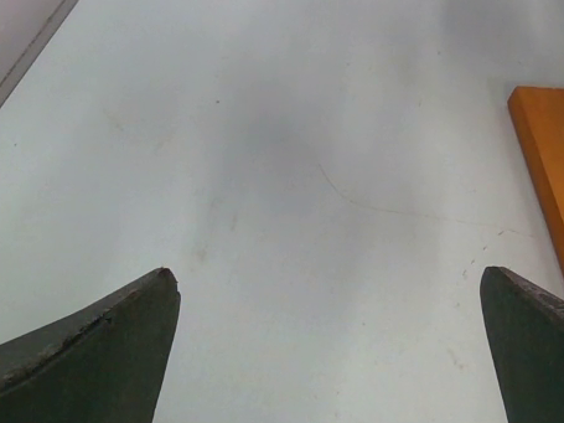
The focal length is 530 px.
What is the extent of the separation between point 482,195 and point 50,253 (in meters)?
0.29

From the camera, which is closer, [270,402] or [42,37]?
[270,402]

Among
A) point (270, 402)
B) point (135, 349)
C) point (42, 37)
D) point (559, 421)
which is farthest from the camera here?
point (42, 37)

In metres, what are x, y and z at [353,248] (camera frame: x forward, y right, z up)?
(0.350, 0.048, -0.025)

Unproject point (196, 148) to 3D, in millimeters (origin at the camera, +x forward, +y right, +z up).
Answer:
(385, -59, 45)

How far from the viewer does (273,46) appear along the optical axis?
1.462 feet

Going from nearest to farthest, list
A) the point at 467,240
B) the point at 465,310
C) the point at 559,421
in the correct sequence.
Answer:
1. the point at 559,421
2. the point at 465,310
3. the point at 467,240

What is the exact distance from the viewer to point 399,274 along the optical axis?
34.2 cm

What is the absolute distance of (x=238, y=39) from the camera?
0.45 metres

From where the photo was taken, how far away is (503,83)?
1.452 feet

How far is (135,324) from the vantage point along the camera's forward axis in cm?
12.2

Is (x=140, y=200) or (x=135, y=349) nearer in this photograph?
(x=135, y=349)

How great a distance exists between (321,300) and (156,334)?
7.99 inches

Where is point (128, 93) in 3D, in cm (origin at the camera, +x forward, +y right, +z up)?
(40.7, -11.3, 8.7)

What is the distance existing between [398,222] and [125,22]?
0.28 meters

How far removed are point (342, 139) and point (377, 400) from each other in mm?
190

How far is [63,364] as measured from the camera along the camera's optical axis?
9.1 centimetres

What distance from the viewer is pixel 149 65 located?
0.42 meters

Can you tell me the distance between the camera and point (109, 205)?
14.02 inches

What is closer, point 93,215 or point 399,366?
point 399,366

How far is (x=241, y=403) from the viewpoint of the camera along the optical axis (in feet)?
0.97

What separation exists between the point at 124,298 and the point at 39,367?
35mm

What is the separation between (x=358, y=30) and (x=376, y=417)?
0.32 metres
